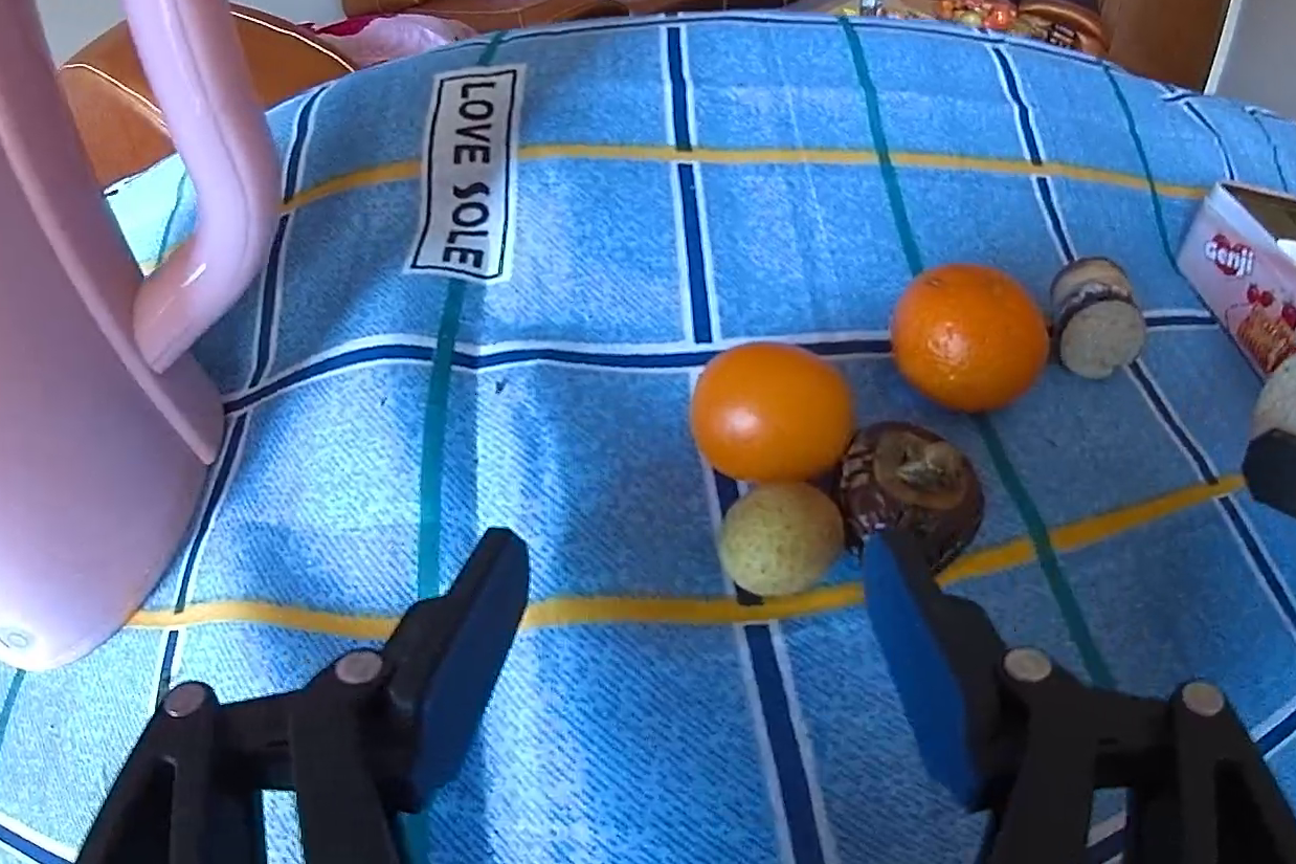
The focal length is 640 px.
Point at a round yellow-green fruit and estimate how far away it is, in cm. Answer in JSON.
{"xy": [779, 536], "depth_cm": 12.9}
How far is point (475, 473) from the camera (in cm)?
15.1
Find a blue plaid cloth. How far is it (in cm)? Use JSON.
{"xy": [692, 811], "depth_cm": 10.0}
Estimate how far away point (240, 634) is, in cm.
11.5
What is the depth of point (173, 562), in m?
0.134
